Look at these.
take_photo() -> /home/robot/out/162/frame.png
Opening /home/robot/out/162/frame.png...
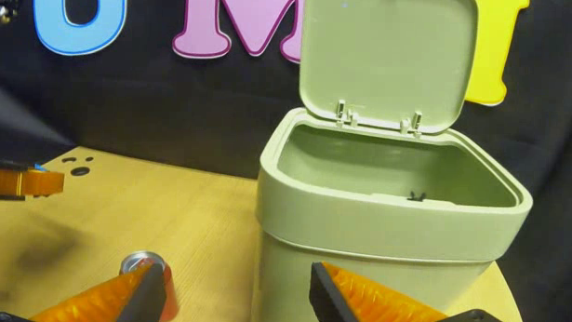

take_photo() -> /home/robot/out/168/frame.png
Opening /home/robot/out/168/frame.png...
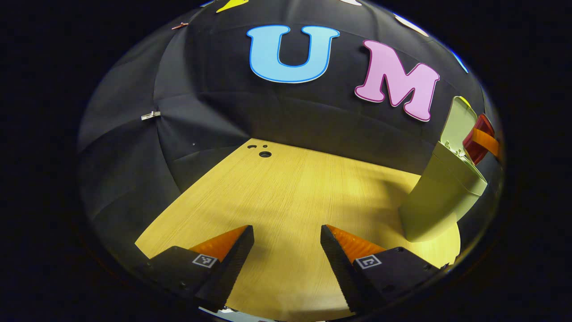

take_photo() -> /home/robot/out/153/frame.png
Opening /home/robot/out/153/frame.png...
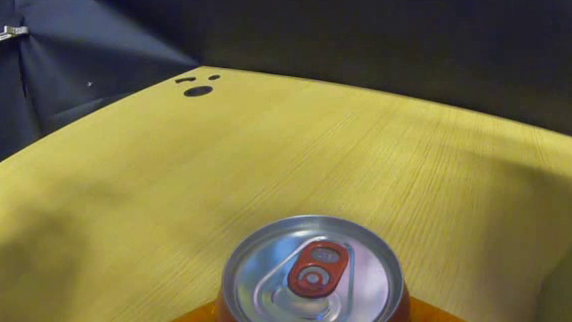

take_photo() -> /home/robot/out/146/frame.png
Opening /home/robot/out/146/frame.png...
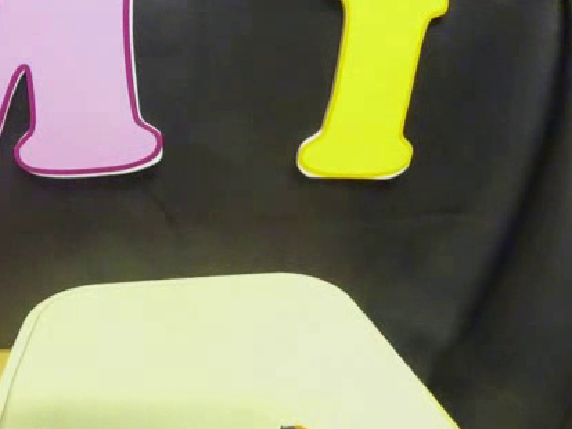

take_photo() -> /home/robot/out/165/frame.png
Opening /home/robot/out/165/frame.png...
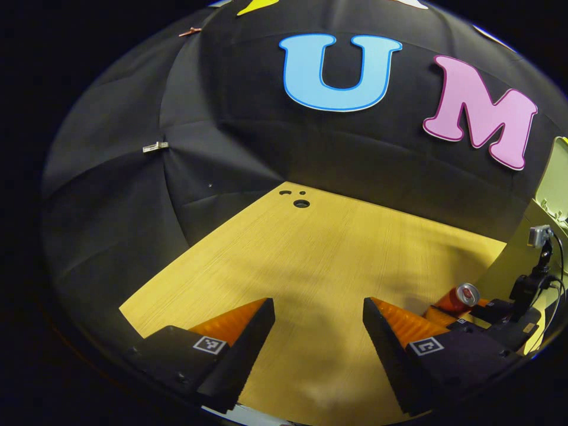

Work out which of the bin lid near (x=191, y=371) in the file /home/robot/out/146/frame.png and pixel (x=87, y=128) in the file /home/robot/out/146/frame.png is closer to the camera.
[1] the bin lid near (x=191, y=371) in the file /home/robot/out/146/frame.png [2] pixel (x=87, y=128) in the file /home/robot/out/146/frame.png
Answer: 1
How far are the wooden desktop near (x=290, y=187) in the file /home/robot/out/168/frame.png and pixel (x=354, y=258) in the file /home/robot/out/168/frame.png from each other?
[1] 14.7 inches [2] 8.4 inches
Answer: 1
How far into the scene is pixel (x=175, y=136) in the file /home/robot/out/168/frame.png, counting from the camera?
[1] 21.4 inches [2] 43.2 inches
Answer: 1
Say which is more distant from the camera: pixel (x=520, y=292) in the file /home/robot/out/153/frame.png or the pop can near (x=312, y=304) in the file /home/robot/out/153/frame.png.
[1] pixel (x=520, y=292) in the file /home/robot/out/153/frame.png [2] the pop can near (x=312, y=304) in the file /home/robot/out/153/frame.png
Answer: 1
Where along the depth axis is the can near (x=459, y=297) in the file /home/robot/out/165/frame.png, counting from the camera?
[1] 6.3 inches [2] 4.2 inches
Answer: 1
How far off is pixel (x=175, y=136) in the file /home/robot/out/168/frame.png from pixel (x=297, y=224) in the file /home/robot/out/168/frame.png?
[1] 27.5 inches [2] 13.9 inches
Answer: 1
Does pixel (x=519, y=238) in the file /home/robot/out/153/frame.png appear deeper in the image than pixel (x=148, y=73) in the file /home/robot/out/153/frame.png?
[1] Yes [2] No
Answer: 2
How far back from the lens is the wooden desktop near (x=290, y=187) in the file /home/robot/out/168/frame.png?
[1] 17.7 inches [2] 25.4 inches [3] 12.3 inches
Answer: 1
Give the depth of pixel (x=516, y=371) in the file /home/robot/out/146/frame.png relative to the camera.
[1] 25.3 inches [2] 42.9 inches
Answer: 1
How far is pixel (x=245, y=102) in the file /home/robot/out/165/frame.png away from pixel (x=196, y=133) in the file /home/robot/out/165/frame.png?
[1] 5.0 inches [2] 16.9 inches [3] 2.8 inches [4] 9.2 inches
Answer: 4
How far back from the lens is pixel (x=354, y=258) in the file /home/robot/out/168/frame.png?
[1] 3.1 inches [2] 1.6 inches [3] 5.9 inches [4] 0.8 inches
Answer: 1
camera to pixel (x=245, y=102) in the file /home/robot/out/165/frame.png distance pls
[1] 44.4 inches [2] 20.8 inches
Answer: 2
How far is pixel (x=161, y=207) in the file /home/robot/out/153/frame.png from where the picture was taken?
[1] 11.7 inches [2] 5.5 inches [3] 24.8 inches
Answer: 1
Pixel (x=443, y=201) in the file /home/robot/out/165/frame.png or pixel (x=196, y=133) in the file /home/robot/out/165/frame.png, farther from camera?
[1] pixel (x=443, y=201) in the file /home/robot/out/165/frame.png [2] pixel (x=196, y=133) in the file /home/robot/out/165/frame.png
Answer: 2
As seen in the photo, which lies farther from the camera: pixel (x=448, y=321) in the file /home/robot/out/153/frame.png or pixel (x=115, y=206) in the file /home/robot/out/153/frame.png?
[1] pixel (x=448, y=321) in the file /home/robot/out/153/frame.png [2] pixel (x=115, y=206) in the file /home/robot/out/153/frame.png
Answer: 2
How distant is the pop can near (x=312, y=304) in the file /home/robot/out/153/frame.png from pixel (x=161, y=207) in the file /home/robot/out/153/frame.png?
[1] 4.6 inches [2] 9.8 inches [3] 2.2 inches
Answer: 2
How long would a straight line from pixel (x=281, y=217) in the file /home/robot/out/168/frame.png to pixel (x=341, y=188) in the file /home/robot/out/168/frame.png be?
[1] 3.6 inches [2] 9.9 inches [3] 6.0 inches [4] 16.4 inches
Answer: 2
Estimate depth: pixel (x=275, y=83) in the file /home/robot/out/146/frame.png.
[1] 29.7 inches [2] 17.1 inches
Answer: 2
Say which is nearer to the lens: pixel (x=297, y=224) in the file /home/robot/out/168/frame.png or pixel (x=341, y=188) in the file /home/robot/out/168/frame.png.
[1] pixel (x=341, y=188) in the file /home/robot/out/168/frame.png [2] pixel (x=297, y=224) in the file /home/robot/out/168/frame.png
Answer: 2
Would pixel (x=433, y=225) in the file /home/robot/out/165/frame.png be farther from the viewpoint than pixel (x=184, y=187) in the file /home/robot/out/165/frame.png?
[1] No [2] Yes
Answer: 1
